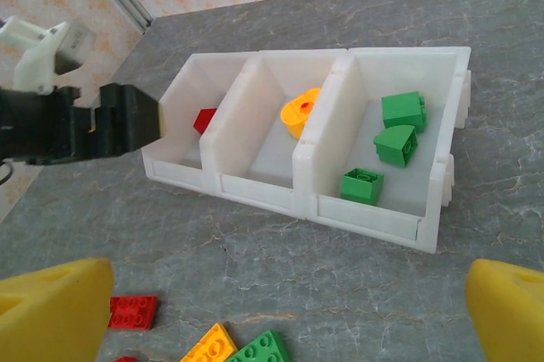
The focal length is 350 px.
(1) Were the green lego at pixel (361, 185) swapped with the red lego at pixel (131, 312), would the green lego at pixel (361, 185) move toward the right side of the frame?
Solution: No
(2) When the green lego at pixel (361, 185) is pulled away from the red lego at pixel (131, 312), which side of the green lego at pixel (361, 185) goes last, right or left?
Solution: Left
